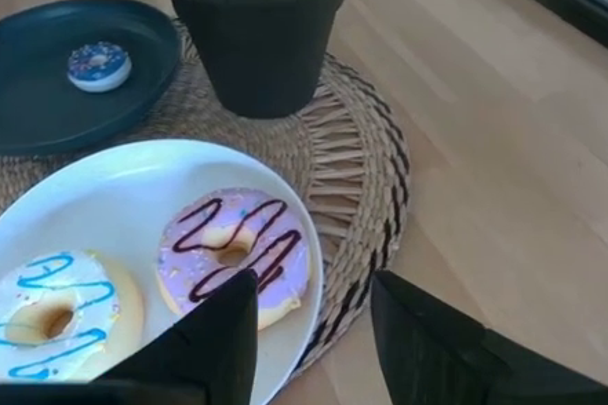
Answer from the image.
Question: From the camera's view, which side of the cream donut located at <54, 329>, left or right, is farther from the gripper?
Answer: left

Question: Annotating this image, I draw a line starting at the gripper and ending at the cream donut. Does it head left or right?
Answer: left

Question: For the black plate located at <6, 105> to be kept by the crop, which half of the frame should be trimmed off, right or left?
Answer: right

